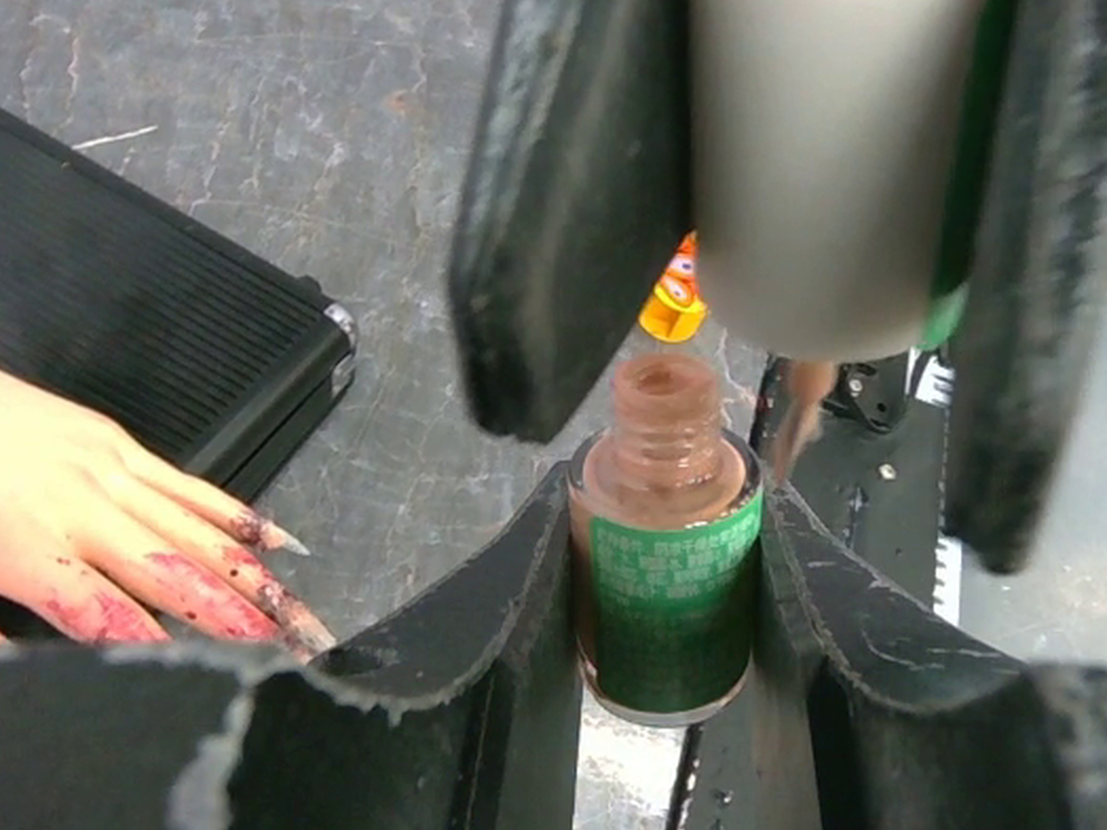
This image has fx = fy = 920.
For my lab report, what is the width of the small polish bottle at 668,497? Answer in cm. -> My estimate is 2.2 centimeters.
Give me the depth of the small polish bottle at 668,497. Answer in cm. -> I'd say 10.5 centimeters.
